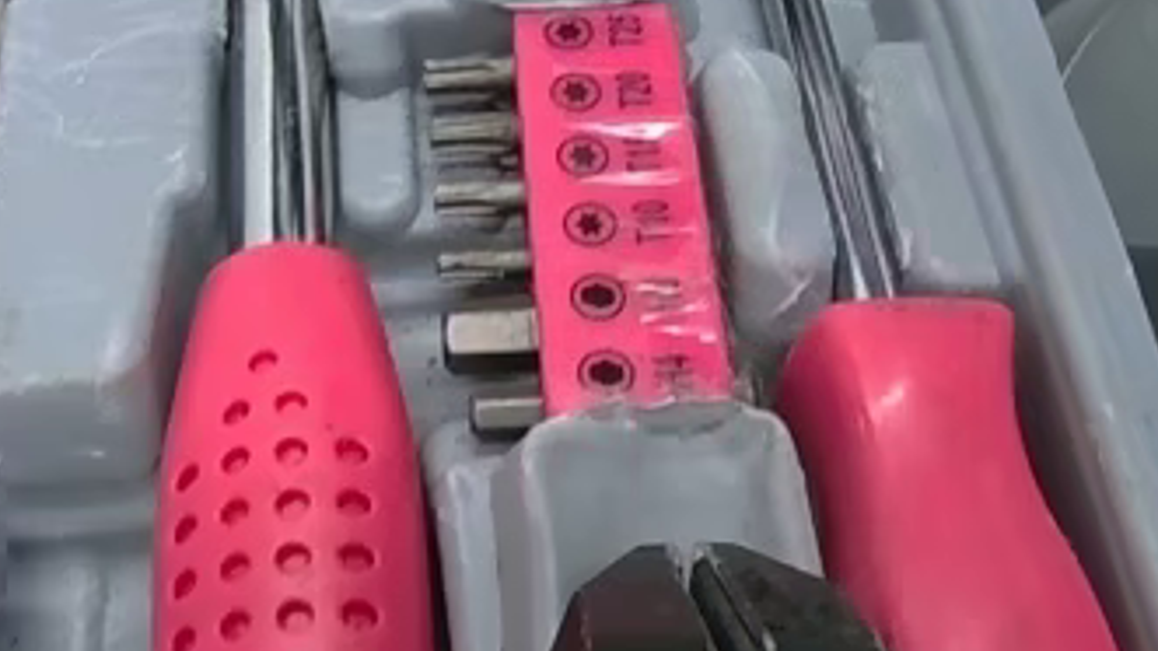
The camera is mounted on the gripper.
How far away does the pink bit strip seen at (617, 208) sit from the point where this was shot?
12.2 cm
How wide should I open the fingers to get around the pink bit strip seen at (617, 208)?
1.6 cm
